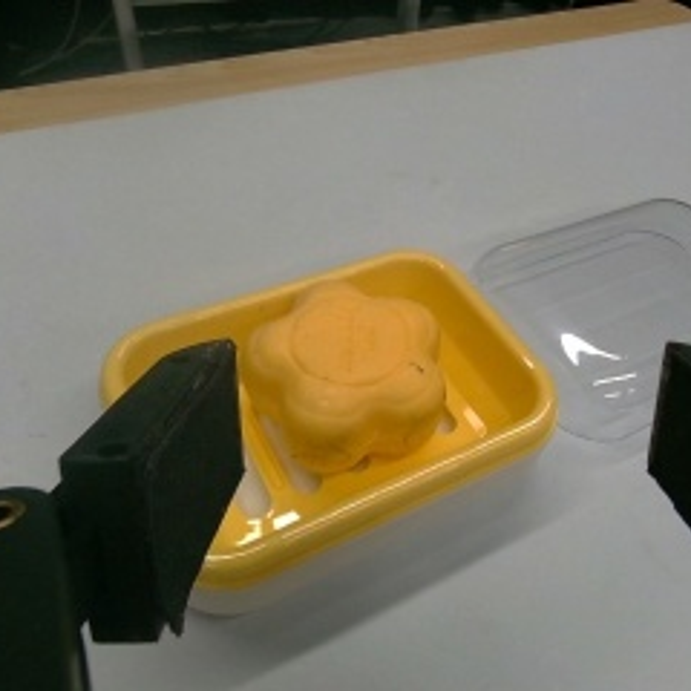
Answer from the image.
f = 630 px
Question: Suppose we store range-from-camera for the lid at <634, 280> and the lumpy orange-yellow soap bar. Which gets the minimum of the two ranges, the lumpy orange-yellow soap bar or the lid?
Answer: The lumpy orange-yellow soap bar

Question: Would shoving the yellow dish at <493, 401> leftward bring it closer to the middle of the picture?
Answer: Yes

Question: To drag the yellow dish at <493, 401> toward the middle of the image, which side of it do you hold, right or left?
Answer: Left

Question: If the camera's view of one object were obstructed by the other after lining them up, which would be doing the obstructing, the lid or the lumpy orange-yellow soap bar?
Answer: The lumpy orange-yellow soap bar

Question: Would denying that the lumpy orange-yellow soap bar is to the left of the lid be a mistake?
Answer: Yes

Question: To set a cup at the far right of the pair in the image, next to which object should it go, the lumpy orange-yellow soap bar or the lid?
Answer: The lid

